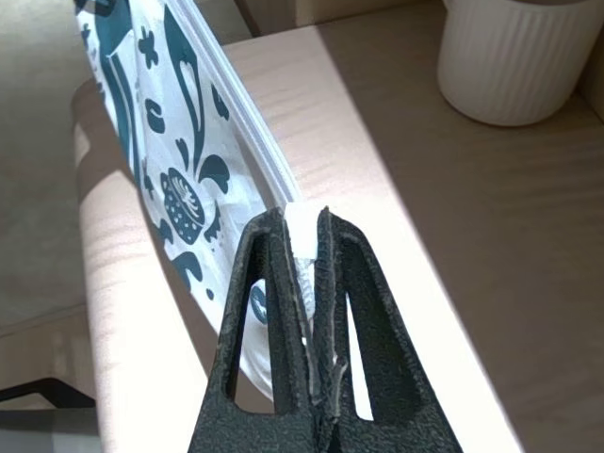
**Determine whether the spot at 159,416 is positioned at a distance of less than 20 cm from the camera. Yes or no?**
No

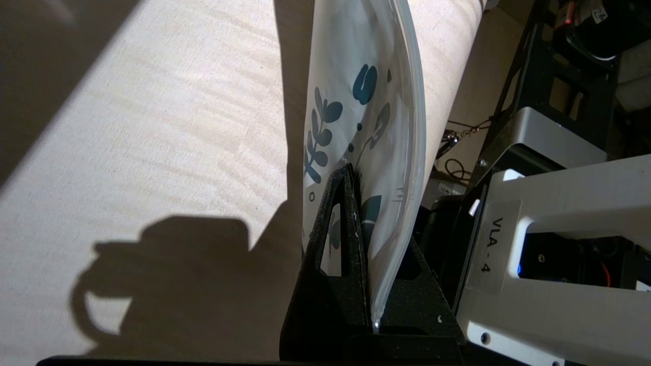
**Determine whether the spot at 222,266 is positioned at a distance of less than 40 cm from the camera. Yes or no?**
Yes

